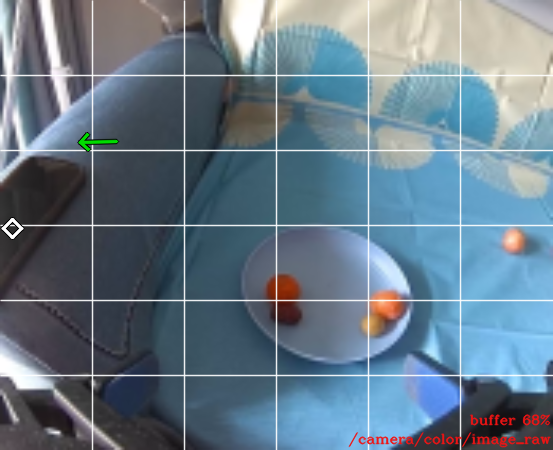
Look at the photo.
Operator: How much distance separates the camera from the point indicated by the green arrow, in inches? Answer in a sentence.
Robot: Along the camera's viewing axis, the point indicated by the green arrow is 14.3 in out.
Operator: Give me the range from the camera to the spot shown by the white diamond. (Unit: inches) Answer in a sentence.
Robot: Relative to the camera, the spot shown by the white diamond sits at a depth of 10.0 in.
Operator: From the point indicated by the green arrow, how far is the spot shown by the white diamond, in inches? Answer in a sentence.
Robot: In the real scene, the point indicated by the green arrow and the spot shown by the white diamond are separated by 5.6 in, point to point.
